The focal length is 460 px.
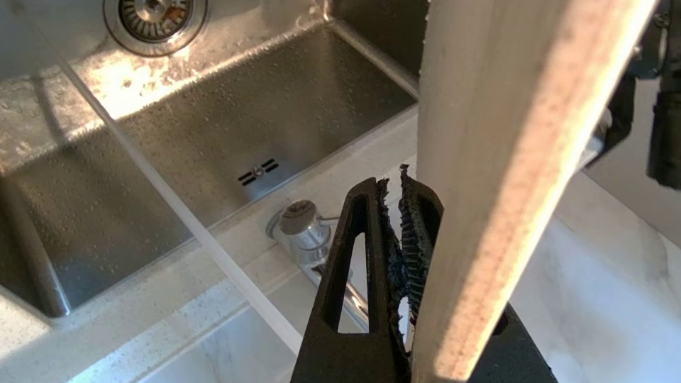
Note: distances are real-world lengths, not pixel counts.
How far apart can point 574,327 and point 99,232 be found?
0.562 metres

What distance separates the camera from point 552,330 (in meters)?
0.552

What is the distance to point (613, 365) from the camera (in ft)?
1.740

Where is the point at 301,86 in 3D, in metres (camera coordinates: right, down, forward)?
(-0.053, -0.139, 0.620)

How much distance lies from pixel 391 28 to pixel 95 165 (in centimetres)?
39.9

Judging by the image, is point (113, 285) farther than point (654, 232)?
No

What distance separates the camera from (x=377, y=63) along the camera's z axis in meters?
0.649

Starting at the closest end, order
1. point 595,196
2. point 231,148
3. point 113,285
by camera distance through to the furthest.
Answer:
1. point 113,285
2. point 231,148
3. point 595,196

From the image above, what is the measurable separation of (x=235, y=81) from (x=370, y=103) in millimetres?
179

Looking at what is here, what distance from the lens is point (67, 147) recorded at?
1.777ft

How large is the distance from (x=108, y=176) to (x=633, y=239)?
2.259ft

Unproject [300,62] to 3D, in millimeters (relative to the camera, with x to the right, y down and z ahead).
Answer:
(-56, -178, 643)

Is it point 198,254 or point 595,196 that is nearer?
point 198,254

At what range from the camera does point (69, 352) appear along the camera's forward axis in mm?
453

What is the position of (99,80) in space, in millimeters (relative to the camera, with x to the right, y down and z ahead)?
(-271, -125, 528)

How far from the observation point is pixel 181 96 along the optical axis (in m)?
0.593

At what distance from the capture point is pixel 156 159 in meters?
0.542

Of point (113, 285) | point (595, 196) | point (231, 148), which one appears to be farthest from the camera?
point (595, 196)

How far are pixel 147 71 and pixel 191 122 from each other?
76mm

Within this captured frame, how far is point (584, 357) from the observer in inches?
21.02

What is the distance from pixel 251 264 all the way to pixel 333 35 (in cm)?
34.9

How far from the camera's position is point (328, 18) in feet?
2.223
